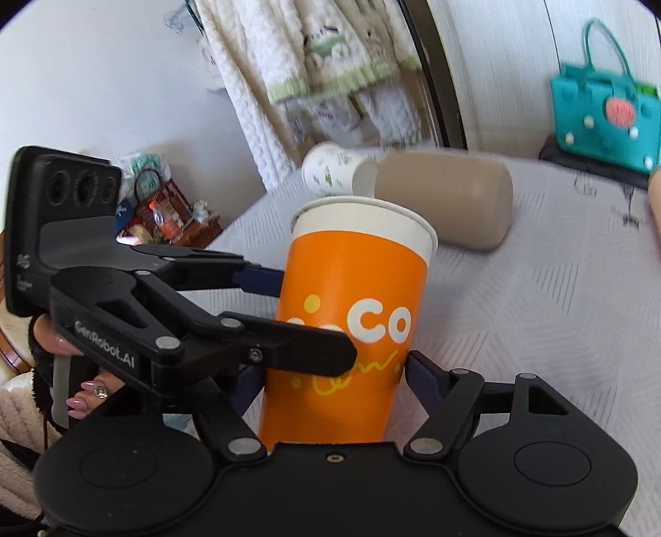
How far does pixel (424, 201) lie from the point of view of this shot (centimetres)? 22.9cm
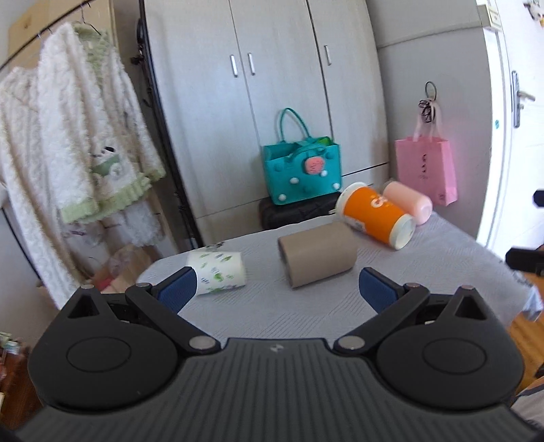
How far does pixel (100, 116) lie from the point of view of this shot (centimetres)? 57.5cm
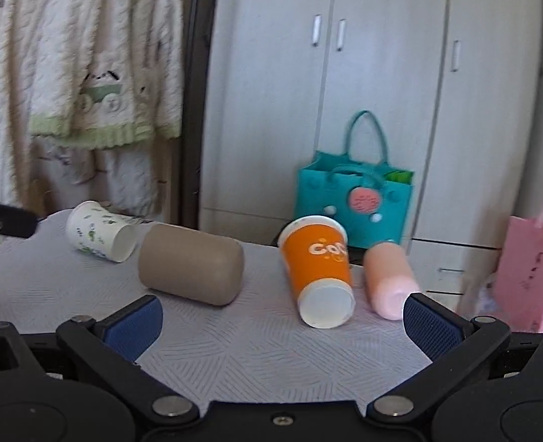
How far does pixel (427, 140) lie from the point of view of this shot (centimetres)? 105.5cm
